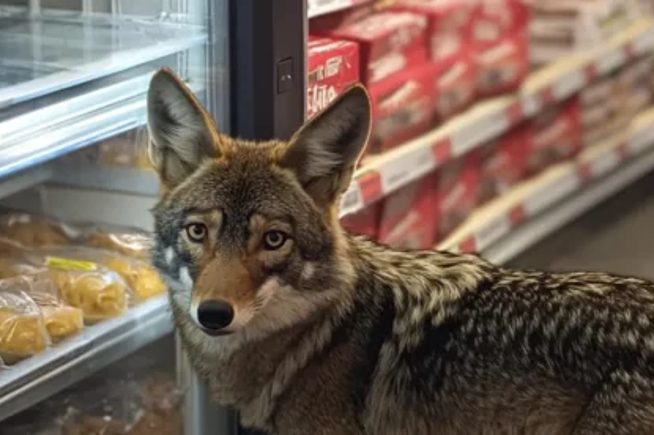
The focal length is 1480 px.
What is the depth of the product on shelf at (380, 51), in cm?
344.7
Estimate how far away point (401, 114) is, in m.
3.646
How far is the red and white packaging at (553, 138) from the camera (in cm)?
489.8
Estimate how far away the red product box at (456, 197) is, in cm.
418.4
